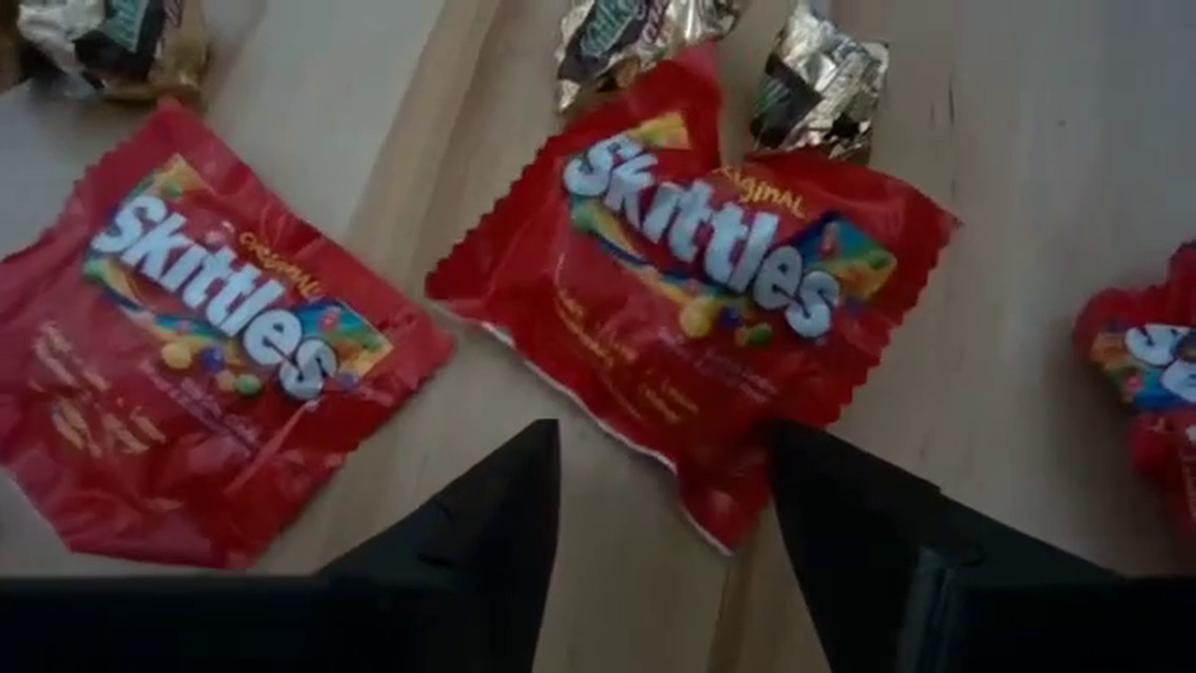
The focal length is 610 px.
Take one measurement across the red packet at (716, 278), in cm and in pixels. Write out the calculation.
Physical size ≈ 6.8 cm
Edge pixels: (553, 137), (851, 395)
Size in the image = √((851 - 553)² + (395 - 137)²) = 394 px
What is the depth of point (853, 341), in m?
0.09
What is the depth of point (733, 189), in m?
0.10
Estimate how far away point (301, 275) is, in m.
0.12
